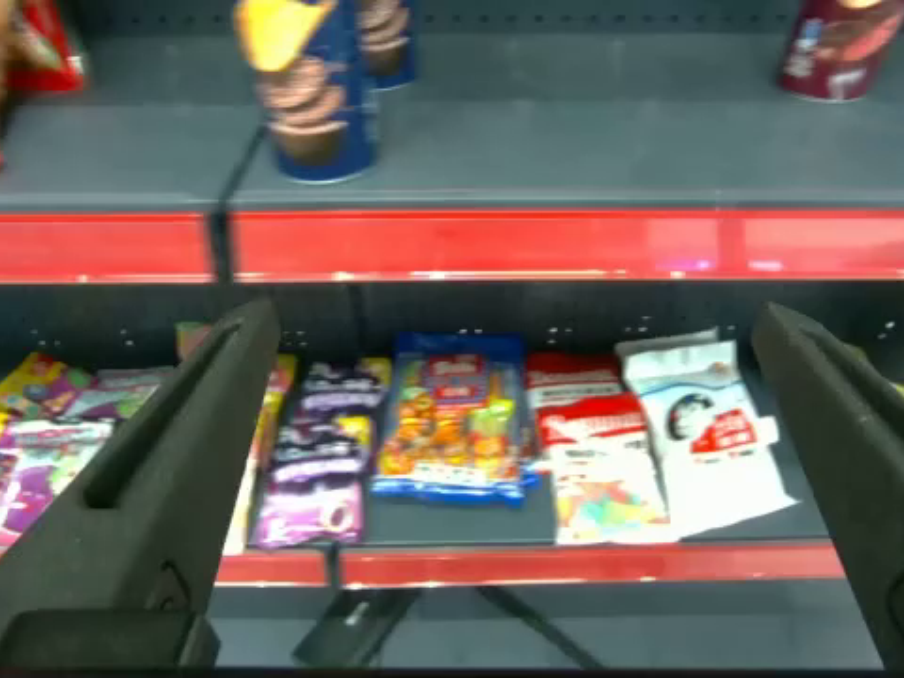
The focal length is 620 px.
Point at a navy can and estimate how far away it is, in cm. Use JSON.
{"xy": [296, 31], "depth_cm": 30.9}
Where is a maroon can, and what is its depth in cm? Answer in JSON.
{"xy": [827, 72], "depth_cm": 44.5}
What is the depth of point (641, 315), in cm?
81.3
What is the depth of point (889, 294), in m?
0.807
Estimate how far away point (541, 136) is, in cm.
41.1
